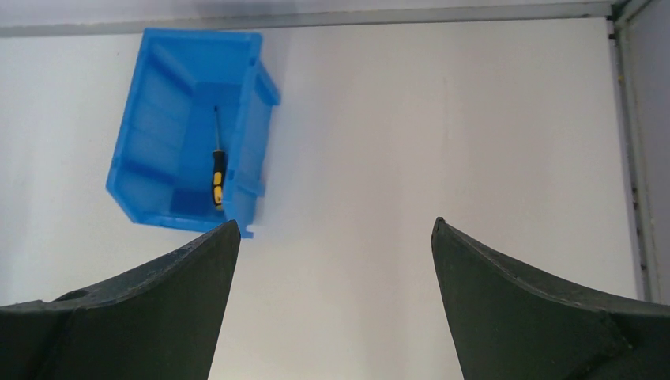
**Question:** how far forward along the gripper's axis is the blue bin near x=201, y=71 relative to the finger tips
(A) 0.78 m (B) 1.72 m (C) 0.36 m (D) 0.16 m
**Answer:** (C)

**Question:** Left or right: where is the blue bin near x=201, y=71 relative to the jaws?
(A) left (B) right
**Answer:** (A)

